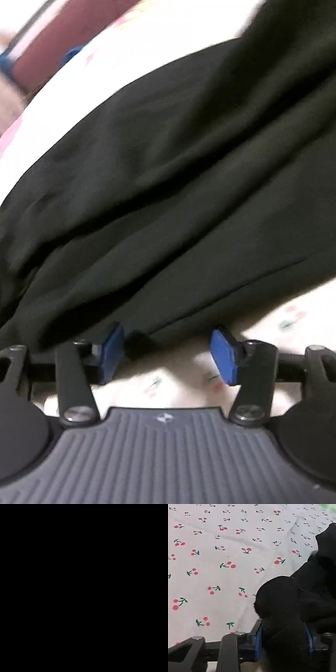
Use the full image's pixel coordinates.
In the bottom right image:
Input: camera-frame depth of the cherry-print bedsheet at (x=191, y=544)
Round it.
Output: Close to 24 centimeters.
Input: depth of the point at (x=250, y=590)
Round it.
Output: Close to 21 centimeters.
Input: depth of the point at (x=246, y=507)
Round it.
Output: Close to 35 centimeters.
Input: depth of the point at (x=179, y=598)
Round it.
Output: Close to 18 centimeters.
